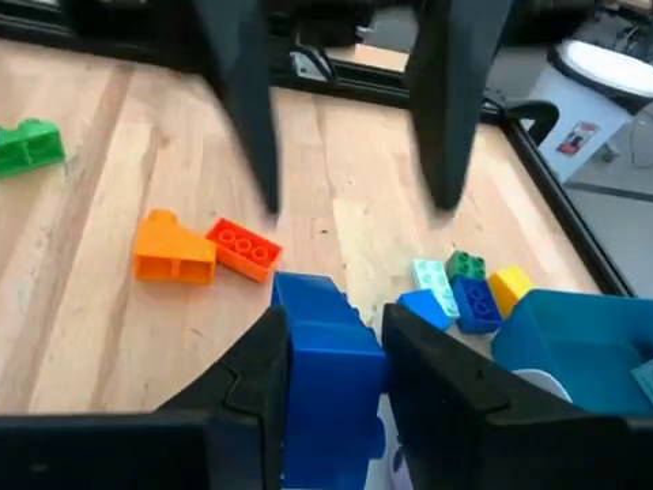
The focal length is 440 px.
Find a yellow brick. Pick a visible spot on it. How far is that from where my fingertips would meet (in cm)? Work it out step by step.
Where the fingertips would meet: pixel (334, 322), depth ≈ 10.9 cm
Yellow brick: pixel (512, 285), depth ≈ 40.9 cm
Ahead = object depth - fingertip depth = 40.9 - 10.9 = 30.0 cm
Right of the fingertips ≈ 19.5 cm
Down from the fingertips ≈ 1.7 cm
Distance = sqrt(ahead^2 + right^2 + down^2) = sqrt(30.0^2 + 19.5^2 + 1.7^2) = 35.8 cm
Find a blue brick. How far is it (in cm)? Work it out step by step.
Pixel: (482, 320)
Edges: (474, 279), (482, 332)
Apparent size = sqrt((482 - 474)^2 + (332 - 279)^2) = 54 px
Physical size ≈ 5.2 cm
Distance from the camera = focal length * physical size / apparent size = 440 * 5.2 / 54 = 42.4 cm
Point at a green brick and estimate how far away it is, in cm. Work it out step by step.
Pixel: (467, 266)
Edges: (446, 266), (484, 266)
Apparent size = 484 - 446 = 38 px
Physical size ≈ 3.7 cm
Distance from the camera = focal length * physical size / apparent size = 440 * 3.7 / 38 = 42.8 cm
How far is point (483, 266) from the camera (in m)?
0.43
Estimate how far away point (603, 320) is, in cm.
40.5
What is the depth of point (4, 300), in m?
0.32
